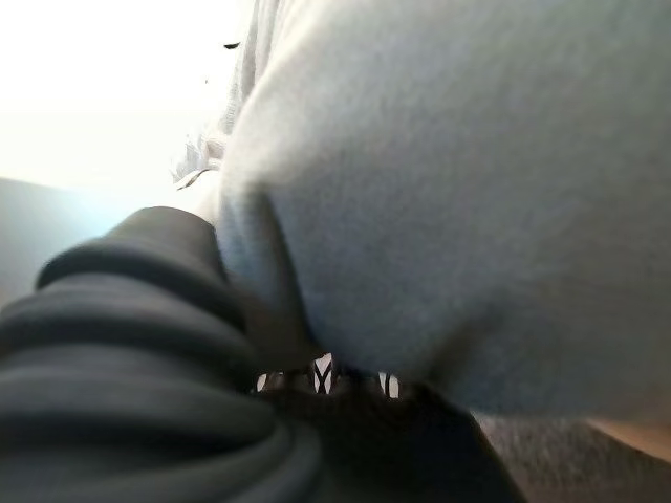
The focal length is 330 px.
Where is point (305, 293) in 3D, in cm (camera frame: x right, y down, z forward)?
(-0.2, 1.3, 6.6)

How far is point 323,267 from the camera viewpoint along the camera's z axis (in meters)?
0.062

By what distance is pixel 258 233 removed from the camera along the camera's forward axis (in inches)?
2.40

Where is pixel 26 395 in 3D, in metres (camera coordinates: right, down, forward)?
(-0.033, 0.019, 0.038)

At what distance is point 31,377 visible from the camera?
0.040m

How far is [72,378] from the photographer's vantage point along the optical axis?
41 millimetres

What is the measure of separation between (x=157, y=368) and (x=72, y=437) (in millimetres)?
11

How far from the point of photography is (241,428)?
5.0 cm

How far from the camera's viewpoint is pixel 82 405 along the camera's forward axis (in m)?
0.040

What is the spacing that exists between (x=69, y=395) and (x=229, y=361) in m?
0.021

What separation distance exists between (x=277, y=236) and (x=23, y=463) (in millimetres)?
43

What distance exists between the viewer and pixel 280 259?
0.206 feet

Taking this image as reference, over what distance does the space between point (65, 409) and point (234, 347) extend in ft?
0.074

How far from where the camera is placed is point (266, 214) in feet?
0.196

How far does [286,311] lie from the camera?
6.8cm

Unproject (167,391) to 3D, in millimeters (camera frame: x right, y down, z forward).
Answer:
(-19, 22, 44)
